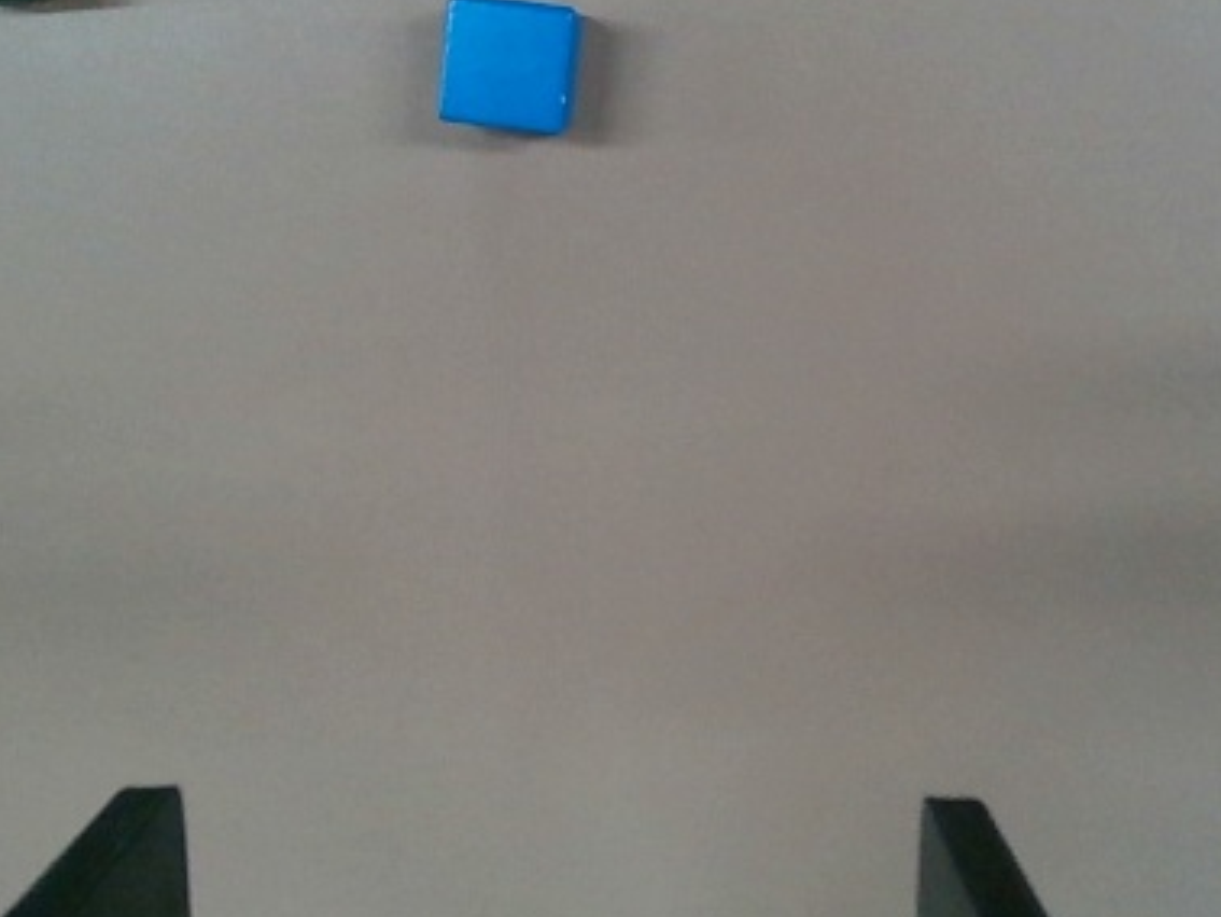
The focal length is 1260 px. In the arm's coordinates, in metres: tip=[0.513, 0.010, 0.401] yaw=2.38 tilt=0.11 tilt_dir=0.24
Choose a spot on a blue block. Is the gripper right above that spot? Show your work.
Blue block: at (505, 75)
Going straight down, the gripper lands at: (667, 317)
Error right in the picture: about -0.061 m
Error up in the picture: about 0.106 m
Picture right, in the arm's axes = (cos(yaw), sin(yaw)) = (cos(2.38), sin(2.38)) = (-0.724, 0.690)
Picture up, in the arm's axes = (-sin(yaw), cos(yaw)) = (-0.690, -0.724)
Move = error right * picture right + error up * picture up = -0.061 * (-0.724, 0.690) + 0.106 * (-0.690, -0.724) = (-0.029, -0.119) m
Goal = tip + move = (0.513, 0.010) + (-0.029, -0.119) = (0.484, -0.109) m
Length of the move = sqrt((-0.029)^2 + (-0.119)^2) = 0.122 m
Lined up (within 0.02 m)? 0.122 >= 0.02, so no
